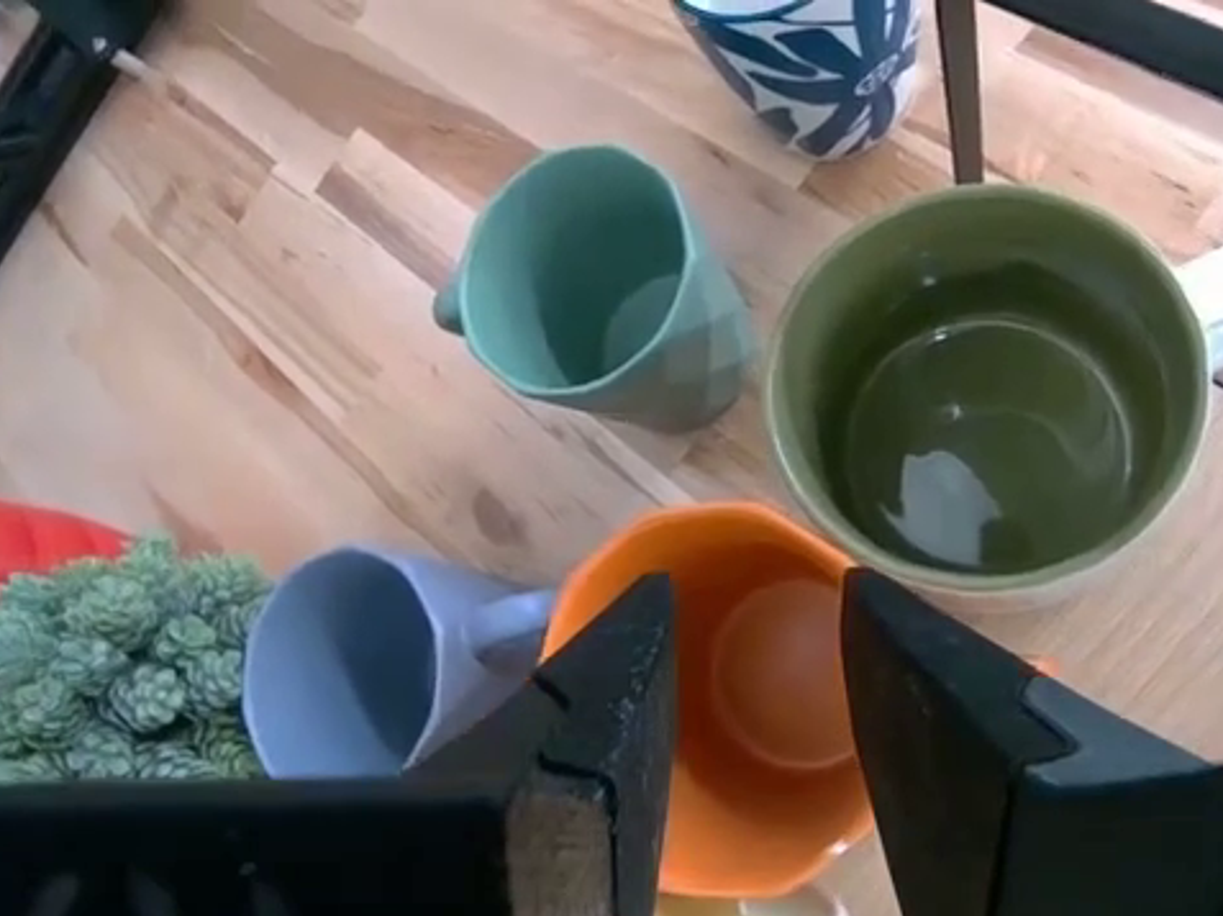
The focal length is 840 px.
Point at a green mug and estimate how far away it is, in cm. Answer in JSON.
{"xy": [1003, 350], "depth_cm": 26.6}
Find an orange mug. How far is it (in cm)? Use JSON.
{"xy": [767, 799], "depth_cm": 24.2}
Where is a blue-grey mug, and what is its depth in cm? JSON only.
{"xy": [808, 55], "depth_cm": 27.5}
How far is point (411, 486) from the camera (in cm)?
40.7
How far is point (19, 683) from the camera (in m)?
0.294
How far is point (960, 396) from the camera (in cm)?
27.7
